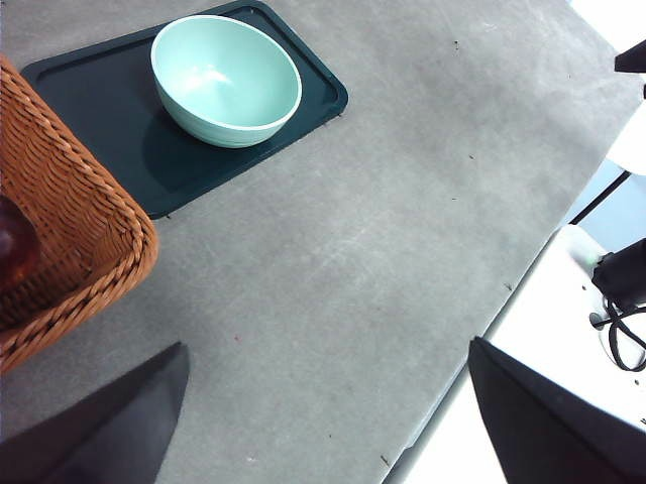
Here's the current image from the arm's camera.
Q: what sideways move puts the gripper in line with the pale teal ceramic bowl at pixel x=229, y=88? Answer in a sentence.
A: To line the gripper up with the pale teal ceramic bowl, it needs to move 9.6 centimetres left.
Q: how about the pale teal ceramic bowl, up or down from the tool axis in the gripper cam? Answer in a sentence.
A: Pointing the TCP at the pale teal ceramic bowl means moving it in the image up.
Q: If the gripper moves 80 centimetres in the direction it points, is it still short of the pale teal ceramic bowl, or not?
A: No
